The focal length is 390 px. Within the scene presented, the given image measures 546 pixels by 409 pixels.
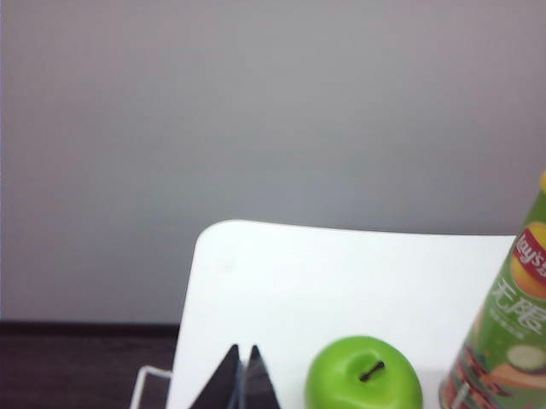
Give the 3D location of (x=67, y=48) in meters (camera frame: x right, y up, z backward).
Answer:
(-0.366, 0.272, -0.670)

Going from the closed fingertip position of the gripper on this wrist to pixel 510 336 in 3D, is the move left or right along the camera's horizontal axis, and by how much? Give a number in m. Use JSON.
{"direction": "right", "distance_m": 0.144}

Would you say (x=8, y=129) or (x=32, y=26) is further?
(x=8, y=129)

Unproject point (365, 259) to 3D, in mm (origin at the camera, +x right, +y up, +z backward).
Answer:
(97, -62, -442)

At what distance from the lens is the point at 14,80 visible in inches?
27.43

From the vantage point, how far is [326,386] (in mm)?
260

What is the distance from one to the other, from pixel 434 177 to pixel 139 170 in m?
0.63

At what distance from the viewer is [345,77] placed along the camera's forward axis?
28.02 inches

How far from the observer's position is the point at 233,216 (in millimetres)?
891

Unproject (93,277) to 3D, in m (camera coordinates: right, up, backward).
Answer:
(-0.481, -0.185, -1.003)

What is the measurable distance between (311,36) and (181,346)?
1.795ft

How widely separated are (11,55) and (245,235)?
1.829ft

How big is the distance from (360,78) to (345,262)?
1.346 ft

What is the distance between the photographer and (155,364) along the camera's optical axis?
45.65 inches

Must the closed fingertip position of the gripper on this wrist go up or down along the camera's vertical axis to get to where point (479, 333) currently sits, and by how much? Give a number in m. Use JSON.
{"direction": "down", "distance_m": 0.047}

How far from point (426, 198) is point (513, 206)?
204mm

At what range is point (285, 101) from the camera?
735 millimetres

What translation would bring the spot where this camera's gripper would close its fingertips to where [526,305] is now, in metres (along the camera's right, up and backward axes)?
(0.146, -0.018, -0.121)

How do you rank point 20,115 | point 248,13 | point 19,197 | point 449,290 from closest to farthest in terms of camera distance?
point 449,290 < point 248,13 < point 20,115 < point 19,197

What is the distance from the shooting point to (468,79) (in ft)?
2.35

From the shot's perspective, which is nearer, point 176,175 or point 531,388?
point 531,388

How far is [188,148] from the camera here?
78.9cm

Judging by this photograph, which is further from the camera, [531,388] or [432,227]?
[432,227]

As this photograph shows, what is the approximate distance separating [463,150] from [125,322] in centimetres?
98.0

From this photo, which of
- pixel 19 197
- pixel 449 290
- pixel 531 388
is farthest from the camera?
pixel 19 197

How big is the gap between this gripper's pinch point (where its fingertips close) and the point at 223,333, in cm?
27.4

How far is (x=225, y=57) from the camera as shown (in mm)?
686
